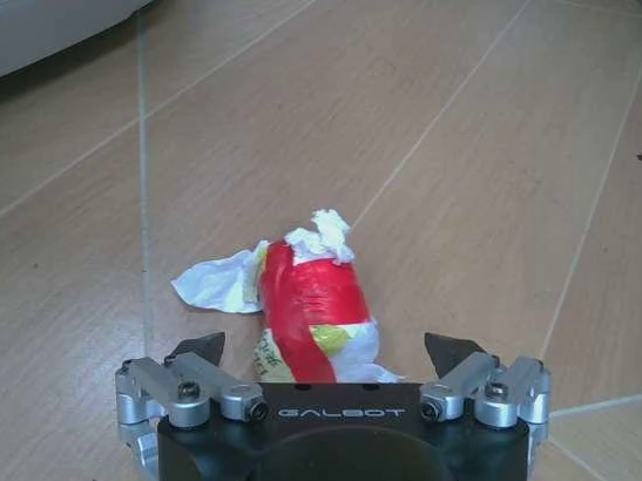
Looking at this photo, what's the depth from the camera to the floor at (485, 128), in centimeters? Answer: 36.9 cm
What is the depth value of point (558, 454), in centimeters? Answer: 26.3 cm
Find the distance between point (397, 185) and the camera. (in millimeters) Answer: 315 mm
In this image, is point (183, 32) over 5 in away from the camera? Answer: yes
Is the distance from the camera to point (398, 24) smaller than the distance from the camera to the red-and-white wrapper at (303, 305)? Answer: no
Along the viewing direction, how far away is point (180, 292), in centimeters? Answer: 23.2 cm
